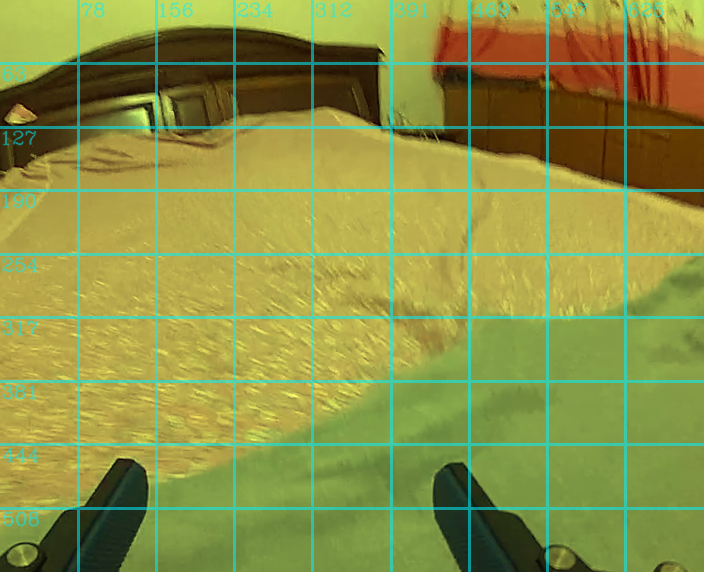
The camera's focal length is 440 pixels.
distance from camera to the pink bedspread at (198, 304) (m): 0.327
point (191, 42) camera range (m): 1.750
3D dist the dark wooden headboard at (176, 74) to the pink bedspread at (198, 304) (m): 1.891
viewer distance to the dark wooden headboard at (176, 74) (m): 1.771
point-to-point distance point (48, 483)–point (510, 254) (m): 0.423
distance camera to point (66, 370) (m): 0.239
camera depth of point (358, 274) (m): 0.375
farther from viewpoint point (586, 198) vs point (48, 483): point (586, 198)
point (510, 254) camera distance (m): 0.423
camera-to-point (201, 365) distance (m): 0.250
